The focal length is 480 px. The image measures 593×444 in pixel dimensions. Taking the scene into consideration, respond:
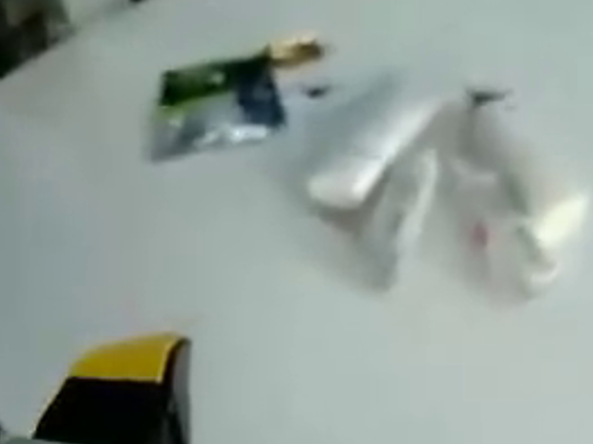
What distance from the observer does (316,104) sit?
417 mm

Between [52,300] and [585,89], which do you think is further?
[585,89]

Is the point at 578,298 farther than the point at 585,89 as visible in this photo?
No

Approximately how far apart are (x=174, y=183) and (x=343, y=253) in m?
0.146

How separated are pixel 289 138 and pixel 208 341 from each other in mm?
187

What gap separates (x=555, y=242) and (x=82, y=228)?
1.101 ft

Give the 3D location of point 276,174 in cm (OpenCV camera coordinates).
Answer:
(-1.5, -3.5, 36.0)

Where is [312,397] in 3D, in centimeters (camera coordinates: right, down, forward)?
(0.5, 9.3, 24.2)

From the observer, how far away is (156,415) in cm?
8.2

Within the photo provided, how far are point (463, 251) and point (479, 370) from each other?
8.4 centimetres

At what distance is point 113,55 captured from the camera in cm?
53.0

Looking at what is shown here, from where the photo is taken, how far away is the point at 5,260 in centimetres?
32.3

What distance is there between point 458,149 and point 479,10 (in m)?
0.299

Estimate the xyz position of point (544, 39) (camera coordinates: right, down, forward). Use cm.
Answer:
(28.7, -20.8, 47.4)

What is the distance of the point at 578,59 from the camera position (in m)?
0.438

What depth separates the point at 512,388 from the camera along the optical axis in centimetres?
22.7

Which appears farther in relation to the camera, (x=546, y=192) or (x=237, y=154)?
(x=237, y=154)

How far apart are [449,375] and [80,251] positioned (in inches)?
10.13

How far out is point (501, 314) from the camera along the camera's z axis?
0.849 ft

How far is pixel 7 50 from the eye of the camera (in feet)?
5.068

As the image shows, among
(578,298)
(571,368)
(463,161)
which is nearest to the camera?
(571,368)

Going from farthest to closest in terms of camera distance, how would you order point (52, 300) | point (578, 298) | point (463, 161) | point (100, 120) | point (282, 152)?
point (100, 120) > point (282, 152) > point (463, 161) > point (52, 300) > point (578, 298)

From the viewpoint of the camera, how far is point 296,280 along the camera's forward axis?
0.966ft
